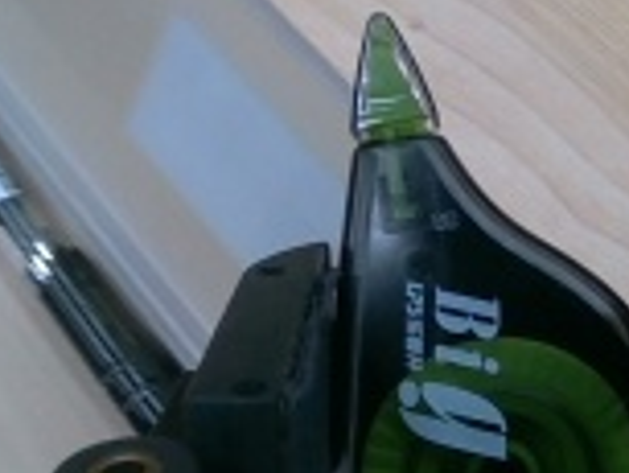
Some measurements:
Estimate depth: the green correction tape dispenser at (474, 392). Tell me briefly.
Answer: 8.7 centimeters.
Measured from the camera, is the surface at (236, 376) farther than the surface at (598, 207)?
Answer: nope
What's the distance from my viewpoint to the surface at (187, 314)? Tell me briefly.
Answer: Depth: 21.2 centimeters.
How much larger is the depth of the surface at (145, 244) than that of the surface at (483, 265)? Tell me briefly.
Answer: Roughly 12.9 centimeters.
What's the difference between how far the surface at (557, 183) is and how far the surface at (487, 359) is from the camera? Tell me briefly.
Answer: by 13.4 centimeters
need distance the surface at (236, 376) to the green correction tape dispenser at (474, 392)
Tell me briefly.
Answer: They're about 2.6 centimeters apart.
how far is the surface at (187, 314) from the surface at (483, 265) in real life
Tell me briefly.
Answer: Looks like 13.1 centimeters.
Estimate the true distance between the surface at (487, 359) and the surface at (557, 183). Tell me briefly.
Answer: 14.4 centimeters or so.
